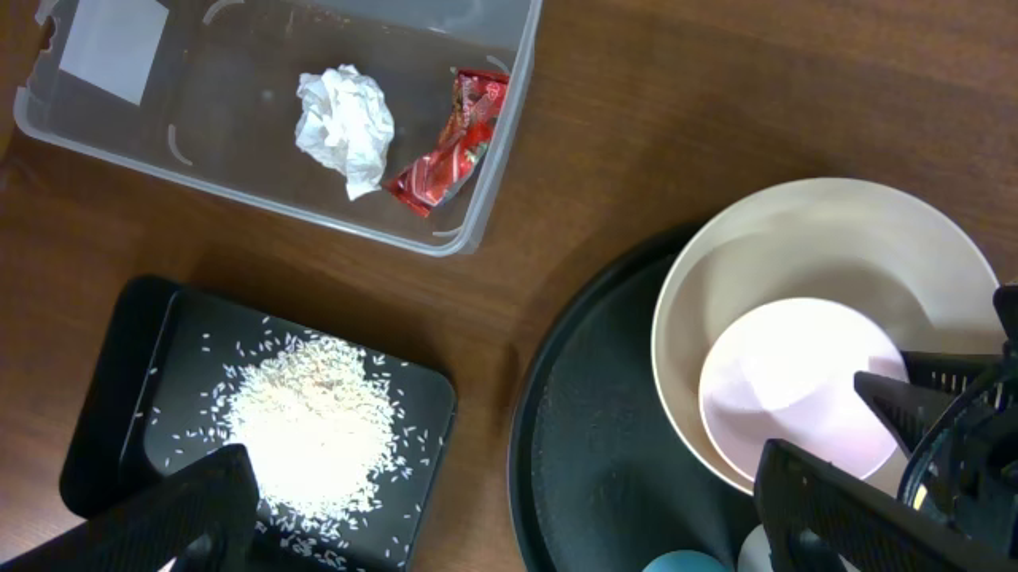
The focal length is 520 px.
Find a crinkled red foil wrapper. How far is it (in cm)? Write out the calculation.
Pixel: (425, 185)
Edges: (410, 206), (496, 73)
Apparent span = √((496 − 410)² + (206 − 73)²) = 158 px
Real span ≈ 11.5 cm
Distance from the camera = focal length × real span ÷ apparent span = 520 × 11.5 ÷ 158 = 37.8 cm
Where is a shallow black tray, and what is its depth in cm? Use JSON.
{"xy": [621, 501], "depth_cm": 37.0}
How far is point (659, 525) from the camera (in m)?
0.37
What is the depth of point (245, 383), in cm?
40.2
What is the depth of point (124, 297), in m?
0.38
